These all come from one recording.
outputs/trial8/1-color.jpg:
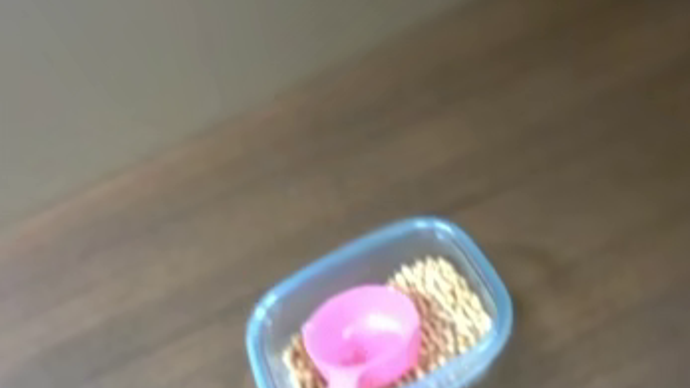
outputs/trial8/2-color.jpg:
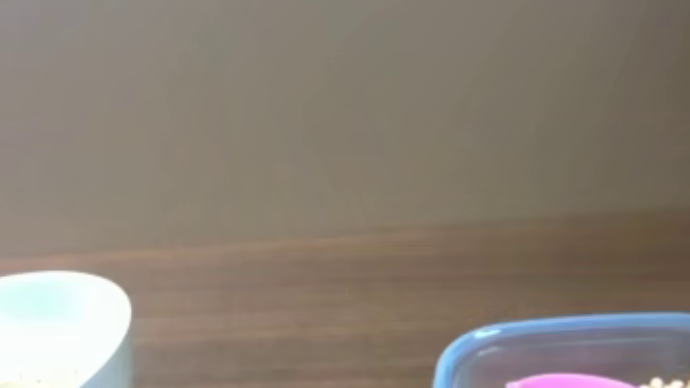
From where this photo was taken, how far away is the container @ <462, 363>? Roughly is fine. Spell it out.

Thirteen inches.

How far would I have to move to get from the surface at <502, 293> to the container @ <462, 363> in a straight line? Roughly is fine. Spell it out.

Eight inches.

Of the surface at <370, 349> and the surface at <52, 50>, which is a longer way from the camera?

The surface at <52, 50>.

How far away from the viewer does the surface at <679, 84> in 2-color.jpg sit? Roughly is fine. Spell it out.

Twenty-two inches.

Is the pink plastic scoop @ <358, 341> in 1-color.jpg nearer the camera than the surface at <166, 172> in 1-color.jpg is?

Yes.

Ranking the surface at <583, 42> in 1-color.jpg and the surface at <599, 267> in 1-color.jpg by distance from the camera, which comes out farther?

The surface at <583, 42> in 1-color.jpg.

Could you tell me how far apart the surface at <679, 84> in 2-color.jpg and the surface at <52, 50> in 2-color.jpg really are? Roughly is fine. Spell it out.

Twenty-two inches.

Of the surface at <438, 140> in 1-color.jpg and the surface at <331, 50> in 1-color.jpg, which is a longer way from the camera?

The surface at <331, 50> in 1-color.jpg.

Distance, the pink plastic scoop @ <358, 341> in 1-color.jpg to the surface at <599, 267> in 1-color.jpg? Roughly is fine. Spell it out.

Seven inches.

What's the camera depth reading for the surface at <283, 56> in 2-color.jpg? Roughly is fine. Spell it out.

Twenty-three inches.

